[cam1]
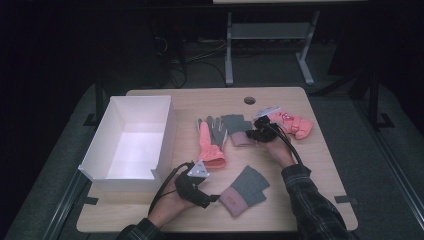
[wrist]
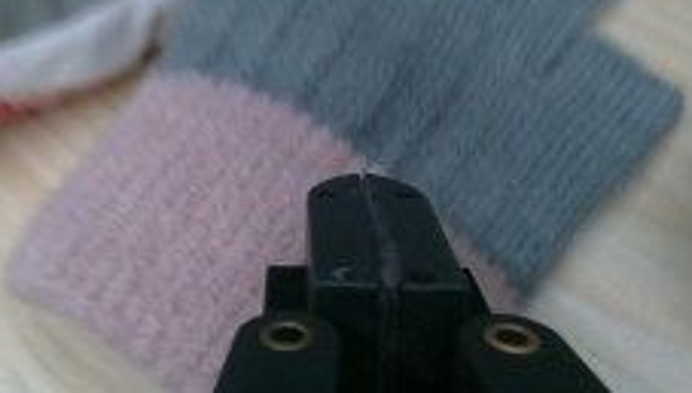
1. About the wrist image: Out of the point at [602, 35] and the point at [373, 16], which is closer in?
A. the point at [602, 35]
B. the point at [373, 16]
B
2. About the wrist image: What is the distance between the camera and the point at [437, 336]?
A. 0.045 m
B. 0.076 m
B
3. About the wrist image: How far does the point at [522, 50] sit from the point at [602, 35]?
0.024 m
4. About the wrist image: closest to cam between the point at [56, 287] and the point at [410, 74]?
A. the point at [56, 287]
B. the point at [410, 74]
A
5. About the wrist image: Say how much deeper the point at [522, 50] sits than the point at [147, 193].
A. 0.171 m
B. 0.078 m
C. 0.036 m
C
